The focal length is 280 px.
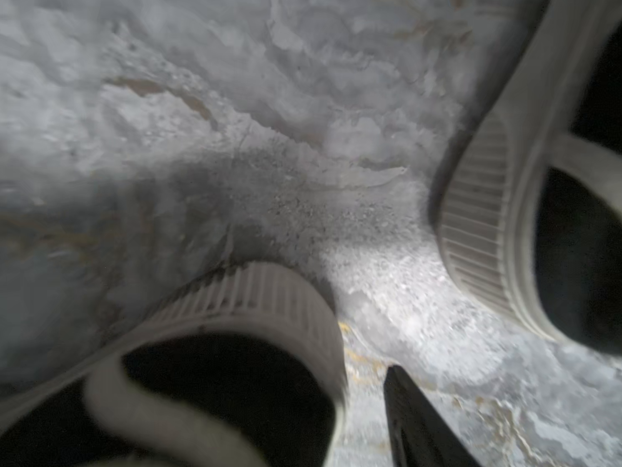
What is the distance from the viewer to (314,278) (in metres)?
0.13

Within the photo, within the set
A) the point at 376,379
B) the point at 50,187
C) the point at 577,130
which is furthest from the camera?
the point at 376,379

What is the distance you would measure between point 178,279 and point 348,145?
0.09 meters

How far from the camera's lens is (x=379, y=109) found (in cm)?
11.3

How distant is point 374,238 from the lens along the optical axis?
12.8 centimetres

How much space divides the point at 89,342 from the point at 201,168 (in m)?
0.08

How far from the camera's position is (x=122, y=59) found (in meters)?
0.10

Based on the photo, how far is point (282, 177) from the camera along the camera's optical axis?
0.375ft

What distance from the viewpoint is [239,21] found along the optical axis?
98mm

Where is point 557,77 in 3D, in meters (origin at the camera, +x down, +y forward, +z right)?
(-0.046, 0.085, 0.077)

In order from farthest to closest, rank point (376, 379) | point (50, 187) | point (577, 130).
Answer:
point (376, 379), point (50, 187), point (577, 130)

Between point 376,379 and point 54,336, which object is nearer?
point 54,336

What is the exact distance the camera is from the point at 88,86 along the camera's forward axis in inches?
3.78

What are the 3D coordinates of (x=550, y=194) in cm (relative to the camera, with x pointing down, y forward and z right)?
(-1.1, 8.1, 7.0)

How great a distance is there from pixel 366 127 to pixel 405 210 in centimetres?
3.9

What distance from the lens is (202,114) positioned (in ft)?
0.34

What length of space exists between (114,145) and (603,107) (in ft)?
0.49

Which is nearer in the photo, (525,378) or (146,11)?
(146,11)

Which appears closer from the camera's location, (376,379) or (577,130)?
(577,130)

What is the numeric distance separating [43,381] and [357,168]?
0.516 ft

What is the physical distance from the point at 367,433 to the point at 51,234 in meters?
0.17

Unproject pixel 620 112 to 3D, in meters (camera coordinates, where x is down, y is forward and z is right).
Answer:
(-0.028, 0.067, 0.076)

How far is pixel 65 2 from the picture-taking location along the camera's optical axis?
8.9 centimetres
